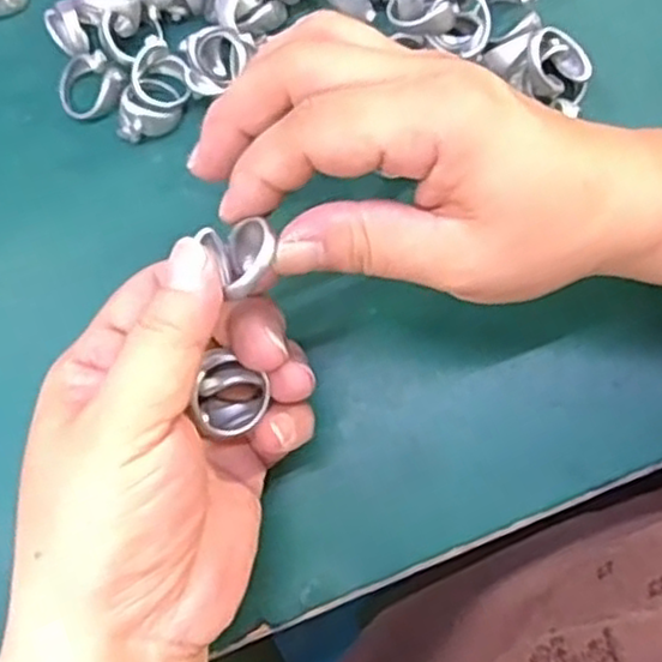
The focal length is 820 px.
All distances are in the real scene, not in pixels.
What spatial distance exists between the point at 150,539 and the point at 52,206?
0.545 ft

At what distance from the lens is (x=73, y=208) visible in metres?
0.323

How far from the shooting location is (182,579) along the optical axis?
0.223 metres

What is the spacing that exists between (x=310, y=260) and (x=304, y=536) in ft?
0.374

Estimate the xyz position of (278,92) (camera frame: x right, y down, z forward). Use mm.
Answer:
(-15, -67, 226)

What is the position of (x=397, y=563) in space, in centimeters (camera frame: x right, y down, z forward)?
(2.3, 7.9, 29.1)

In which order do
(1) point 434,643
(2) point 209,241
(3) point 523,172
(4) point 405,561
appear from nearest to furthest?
(3) point 523,172, (2) point 209,241, (4) point 405,561, (1) point 434,643

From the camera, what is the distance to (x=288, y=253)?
0.734 feet

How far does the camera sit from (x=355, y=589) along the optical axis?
292mm

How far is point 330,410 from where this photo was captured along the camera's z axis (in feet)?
0.997

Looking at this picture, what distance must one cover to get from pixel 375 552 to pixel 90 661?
0.360ft

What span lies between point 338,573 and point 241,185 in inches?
5.61

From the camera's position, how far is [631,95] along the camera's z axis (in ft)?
1.027

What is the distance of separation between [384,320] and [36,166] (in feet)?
0.501

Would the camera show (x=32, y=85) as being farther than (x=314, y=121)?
Yes

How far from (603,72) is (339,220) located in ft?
0.528

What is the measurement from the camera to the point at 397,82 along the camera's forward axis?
21.1 centimetres

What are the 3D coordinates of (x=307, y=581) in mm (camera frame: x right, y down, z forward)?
(-8, 85, 292)

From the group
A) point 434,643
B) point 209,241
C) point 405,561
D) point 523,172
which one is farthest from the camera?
point 434,643

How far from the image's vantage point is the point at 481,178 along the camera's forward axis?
0.208 m

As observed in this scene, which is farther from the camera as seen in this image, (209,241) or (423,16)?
(423,16)

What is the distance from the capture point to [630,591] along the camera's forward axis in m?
0.226

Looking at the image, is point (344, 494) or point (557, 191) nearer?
point (557, 191)
